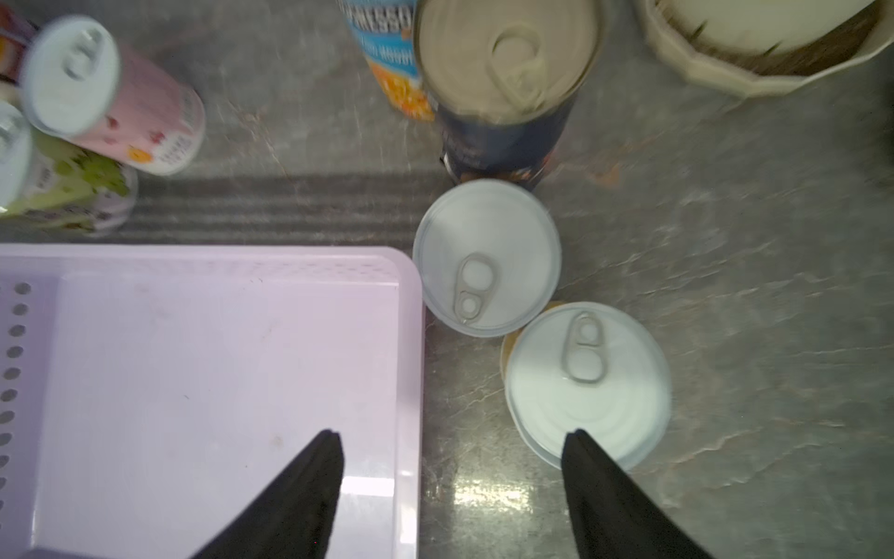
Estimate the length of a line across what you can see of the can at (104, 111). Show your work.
True span ≈ 6.8 cm
Opposite edges: (80, 146), (142, 58)
Span in pixels = √((142 - 80)² + (146 - 58)²) = 108 px
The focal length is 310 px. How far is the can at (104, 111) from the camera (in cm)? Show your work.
Depth = focal length × true span / span in pixels = 310 × 6.8 / 108 = 19.5 cm
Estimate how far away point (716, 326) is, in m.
0.199
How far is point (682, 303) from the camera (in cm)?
20.2
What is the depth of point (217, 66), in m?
0.256
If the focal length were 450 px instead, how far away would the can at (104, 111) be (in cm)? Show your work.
Depth = focal length × true span / span in pixels = 450 × 6.8 / 108 = 28.3 cm
